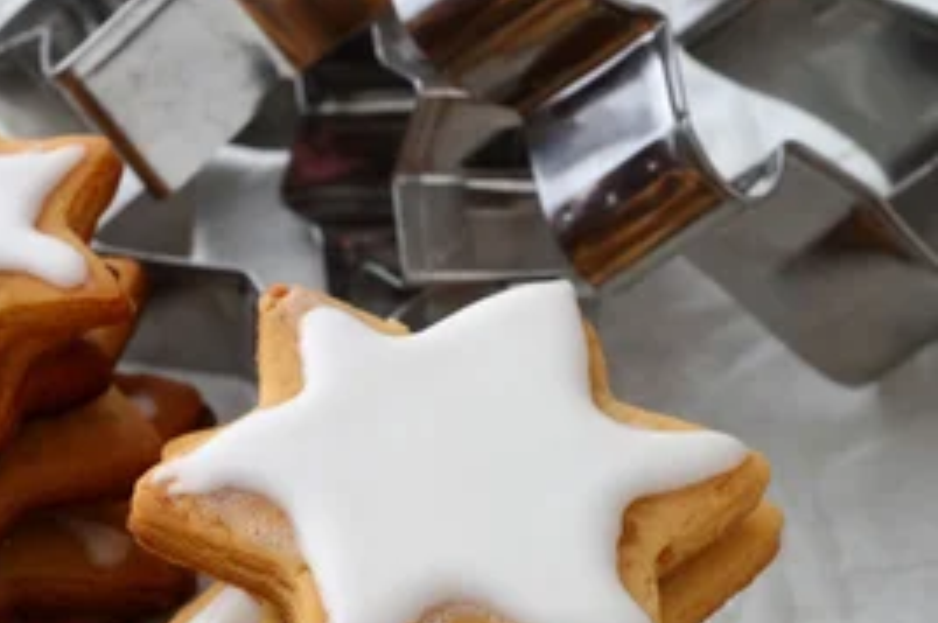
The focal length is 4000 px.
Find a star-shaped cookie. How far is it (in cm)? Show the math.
Pixel: (449, 502)
Endpoints: (162, 467), (729, 530)
Span in pixels = sqrt((729 - 162)^2 + (530 - 467)^2) = 570 px
Actual span: about 6.7 cm
Depth = focal length * actual span / span in pixels = 4000 * 6.7 / 570 = 47.0 cm
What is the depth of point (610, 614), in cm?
46.2
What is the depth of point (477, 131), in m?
0.565
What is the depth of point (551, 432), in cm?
47.5
